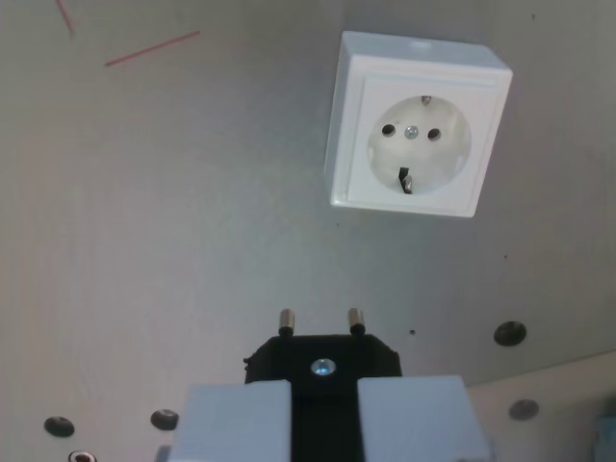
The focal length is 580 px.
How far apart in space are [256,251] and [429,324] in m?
0.109

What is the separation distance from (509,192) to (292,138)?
0.113 meters

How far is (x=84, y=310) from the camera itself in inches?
12.74

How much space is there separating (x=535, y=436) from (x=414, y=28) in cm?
26.9

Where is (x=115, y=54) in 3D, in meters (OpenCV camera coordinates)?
(-0.086, -0.081, 0.260)

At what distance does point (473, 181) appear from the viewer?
234 millimetres

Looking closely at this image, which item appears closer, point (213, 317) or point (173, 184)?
point (173, 184)

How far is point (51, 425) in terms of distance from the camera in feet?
1.200

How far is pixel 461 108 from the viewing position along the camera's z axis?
21.9cm

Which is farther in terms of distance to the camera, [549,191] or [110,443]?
[110,443]

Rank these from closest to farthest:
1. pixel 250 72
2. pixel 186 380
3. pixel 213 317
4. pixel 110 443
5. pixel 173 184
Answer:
pixel 250 72 → pixel 173 184 → pixel 213 317 → pixel 186 380 → pixel 110 443

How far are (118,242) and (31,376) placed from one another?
0.112 m

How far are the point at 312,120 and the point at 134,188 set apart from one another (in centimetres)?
9.5

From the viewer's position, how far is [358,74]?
216 mm

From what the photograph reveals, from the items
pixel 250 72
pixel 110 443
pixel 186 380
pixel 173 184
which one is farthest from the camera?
pixel 110 443

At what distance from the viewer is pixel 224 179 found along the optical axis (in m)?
0.288

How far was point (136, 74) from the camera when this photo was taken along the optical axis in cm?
26.4

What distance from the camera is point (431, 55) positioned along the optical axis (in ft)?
0.747

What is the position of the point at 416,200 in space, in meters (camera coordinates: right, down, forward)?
(0.043, -0.015, 0.237)

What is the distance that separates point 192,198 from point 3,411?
193 mm

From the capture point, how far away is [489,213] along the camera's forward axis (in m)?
0.299

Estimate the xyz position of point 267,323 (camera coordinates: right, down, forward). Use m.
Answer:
(-0.025, 0.050, 0.330)
